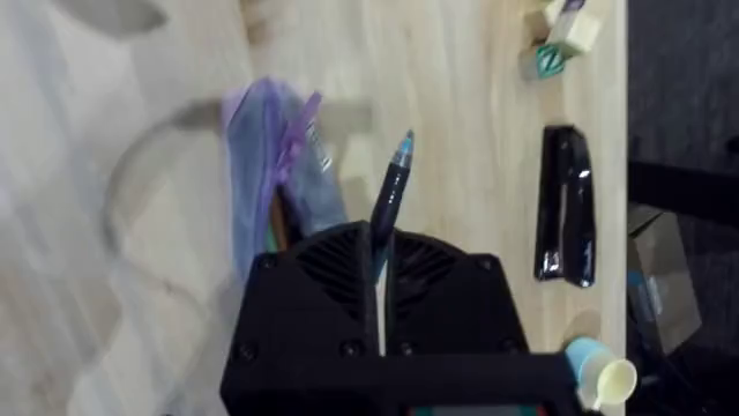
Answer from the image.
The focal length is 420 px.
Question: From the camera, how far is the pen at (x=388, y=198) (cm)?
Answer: 19.3 centimeters

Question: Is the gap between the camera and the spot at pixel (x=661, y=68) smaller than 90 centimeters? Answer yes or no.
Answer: no

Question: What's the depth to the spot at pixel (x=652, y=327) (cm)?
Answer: 168.6 centimeters

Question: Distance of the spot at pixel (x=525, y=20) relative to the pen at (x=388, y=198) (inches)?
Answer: 13.1 inches

